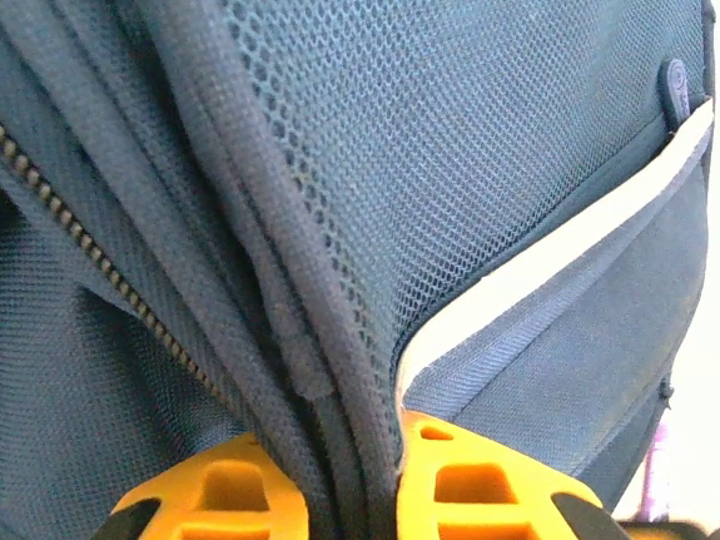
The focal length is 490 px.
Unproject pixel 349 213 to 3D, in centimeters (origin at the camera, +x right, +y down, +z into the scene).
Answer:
(-0.2, -0.8, 7.2)

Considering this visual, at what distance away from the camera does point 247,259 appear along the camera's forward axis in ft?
0.219

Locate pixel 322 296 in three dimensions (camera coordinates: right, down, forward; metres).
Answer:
(-0.005, 0.003, 0.065)

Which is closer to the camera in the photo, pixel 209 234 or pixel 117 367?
pixel 209 234

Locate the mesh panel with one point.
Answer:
(488, 149)

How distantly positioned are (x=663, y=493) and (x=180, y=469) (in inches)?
19.23

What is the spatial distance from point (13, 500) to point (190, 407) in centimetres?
4.4

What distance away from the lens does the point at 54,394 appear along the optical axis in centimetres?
9.0

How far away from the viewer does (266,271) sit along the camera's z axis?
0.064 meters

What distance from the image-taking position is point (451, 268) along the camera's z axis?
0.330 ft

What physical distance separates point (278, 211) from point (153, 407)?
55mm

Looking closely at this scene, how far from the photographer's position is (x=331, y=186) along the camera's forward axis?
0.225 ft

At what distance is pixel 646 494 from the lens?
0.408 metres

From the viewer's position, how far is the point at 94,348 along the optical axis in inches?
3.45

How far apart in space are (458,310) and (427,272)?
0.035 feet

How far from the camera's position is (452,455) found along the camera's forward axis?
0.073m
